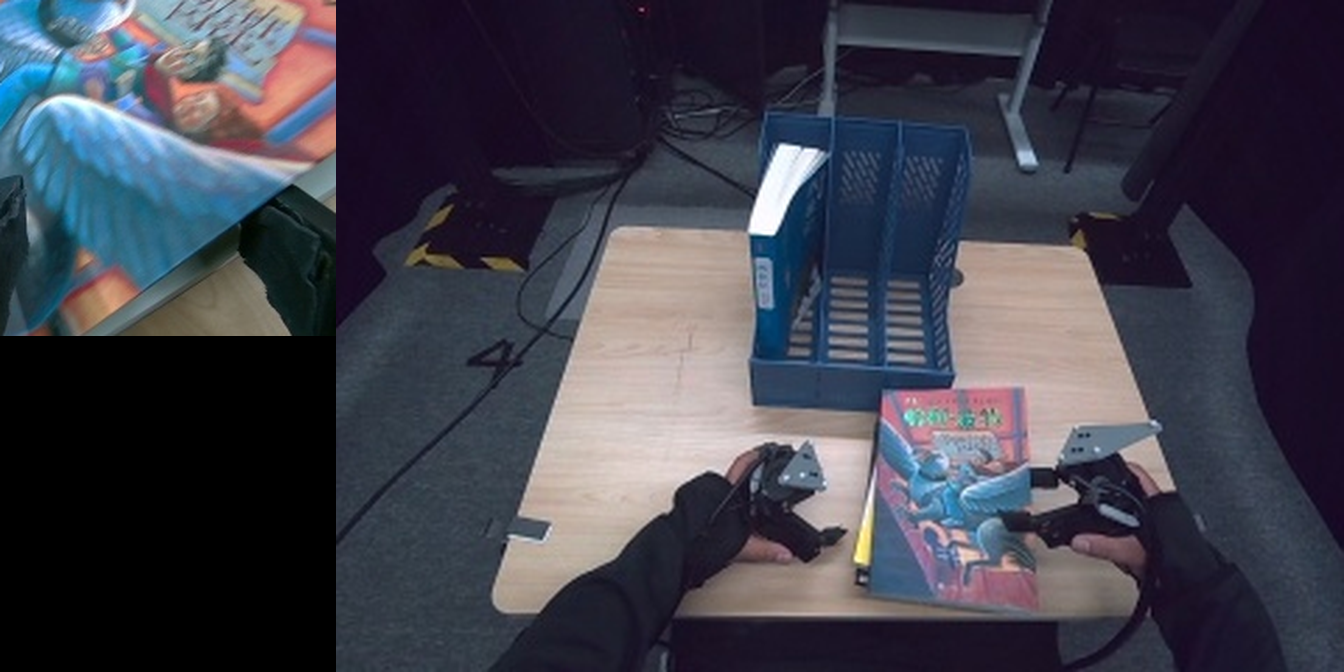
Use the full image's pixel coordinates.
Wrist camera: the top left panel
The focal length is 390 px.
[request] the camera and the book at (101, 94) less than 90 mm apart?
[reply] No
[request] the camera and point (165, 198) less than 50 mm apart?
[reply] No
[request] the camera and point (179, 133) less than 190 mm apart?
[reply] Yes
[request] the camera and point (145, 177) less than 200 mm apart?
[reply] Yes
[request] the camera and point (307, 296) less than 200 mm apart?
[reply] Yes
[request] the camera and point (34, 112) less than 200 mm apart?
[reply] Yes
